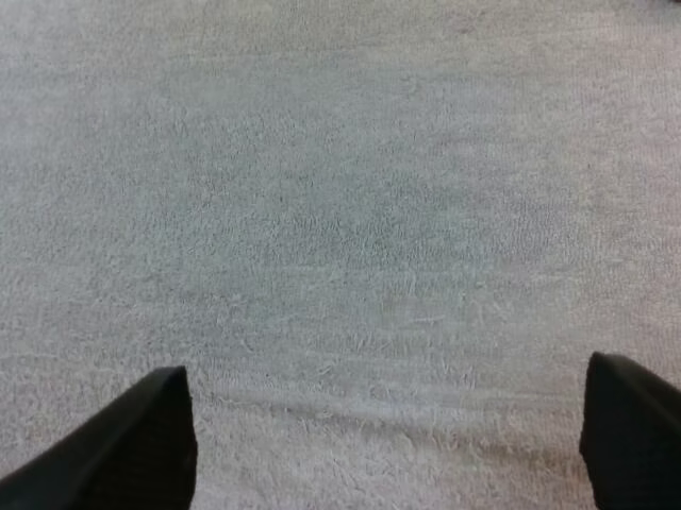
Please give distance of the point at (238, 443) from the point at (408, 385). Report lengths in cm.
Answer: 10.2
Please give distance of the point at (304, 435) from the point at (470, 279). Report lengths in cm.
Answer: 12.7
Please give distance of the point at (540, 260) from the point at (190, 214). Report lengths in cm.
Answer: 22.8
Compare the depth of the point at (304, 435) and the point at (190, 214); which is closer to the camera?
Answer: point at (304, 435)
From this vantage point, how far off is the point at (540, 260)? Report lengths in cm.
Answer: 36.2
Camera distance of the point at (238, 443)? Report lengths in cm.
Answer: 36.8
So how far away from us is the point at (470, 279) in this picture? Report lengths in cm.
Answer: 36.8
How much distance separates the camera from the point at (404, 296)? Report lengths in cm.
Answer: 37.4
